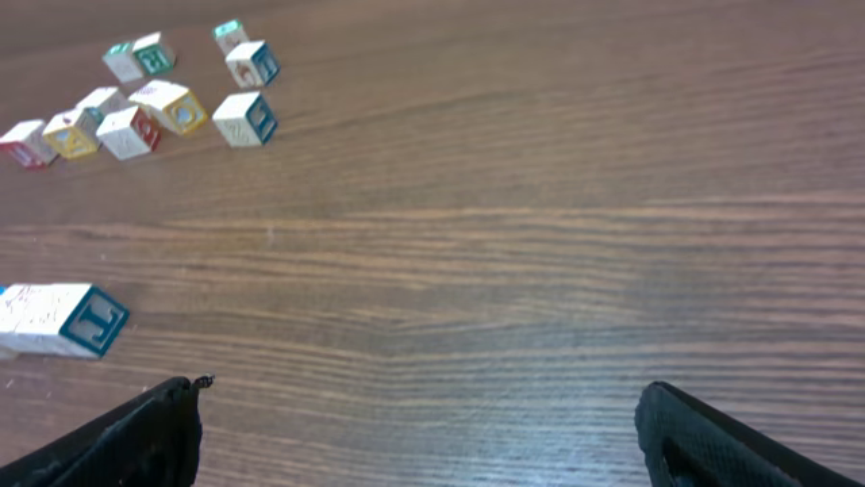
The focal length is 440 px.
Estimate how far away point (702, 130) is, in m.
0.254
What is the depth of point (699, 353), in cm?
17.4
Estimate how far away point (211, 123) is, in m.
0.391
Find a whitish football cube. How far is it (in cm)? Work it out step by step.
Pixel: (245, 121)
Opposite edges: (231, 97), (260, 145)
Apparent size = √((260 - 231)² + (145 - 97)²) = 56 px
Real size ≈ 4.4 cm
Distance from the camera = focal length · real size / apparent size = 440 · 4.4 / 56 = 34.6 cm
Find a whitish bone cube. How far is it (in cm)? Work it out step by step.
Pixel: (61, 318)
Opposite edges: (64, 284), (64, 355)
Apparent size = 355 - 284 = 71 px
Real size ≈ 3.9 cm
Distance from the camera = focal length · real size / apparent size = 440 · 3.9 / 71 = 24.2 cm
